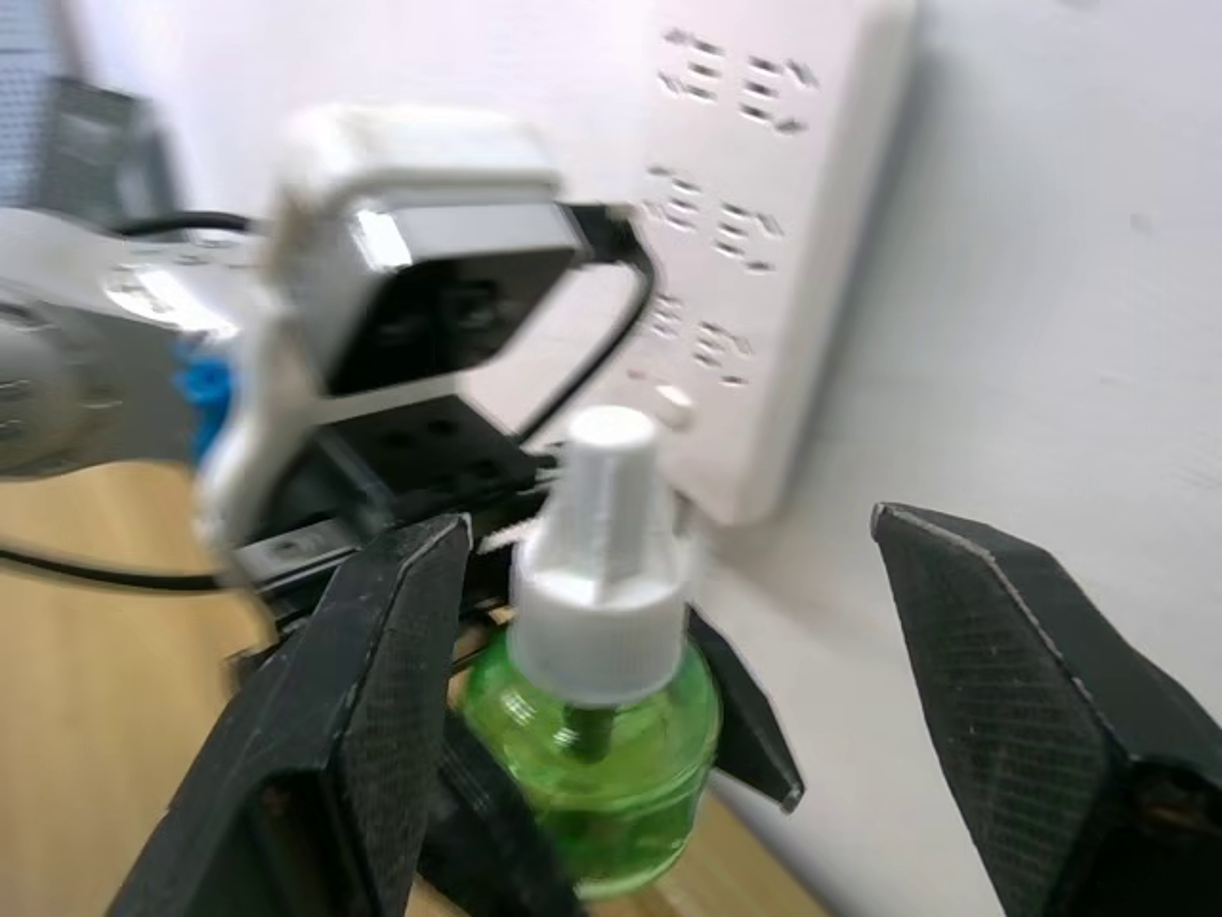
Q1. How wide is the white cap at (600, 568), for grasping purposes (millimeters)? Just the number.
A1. 27

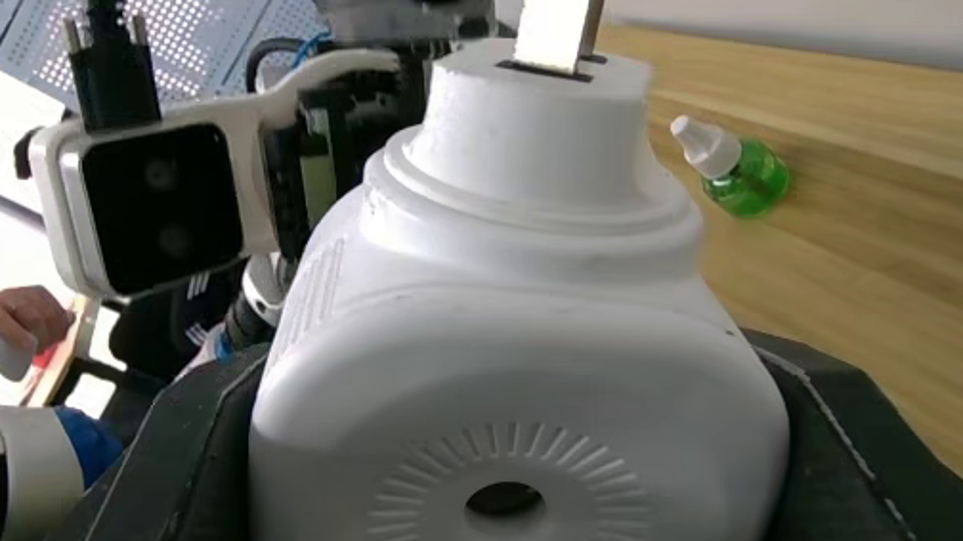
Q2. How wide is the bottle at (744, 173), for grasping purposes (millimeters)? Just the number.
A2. 38

